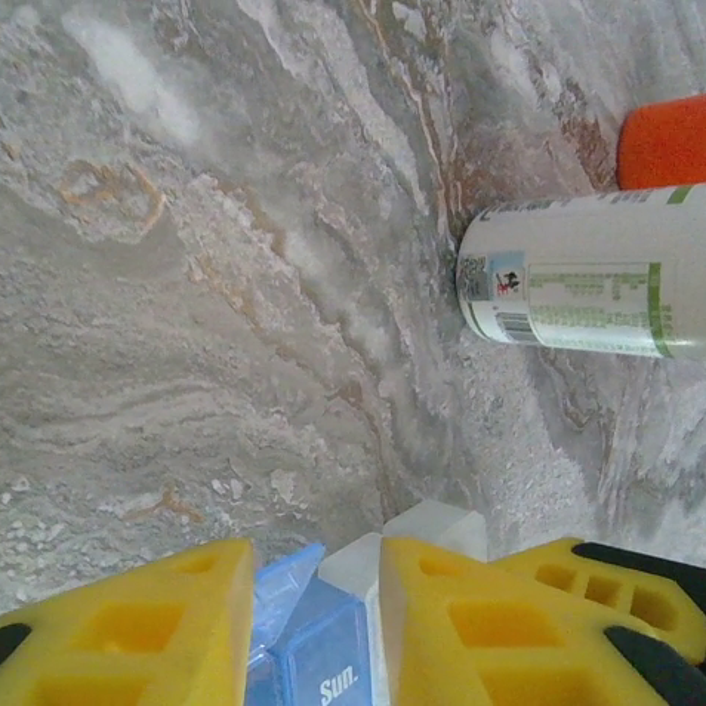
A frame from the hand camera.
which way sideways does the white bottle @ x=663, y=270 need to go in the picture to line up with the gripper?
left
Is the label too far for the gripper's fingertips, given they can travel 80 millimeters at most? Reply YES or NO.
YES
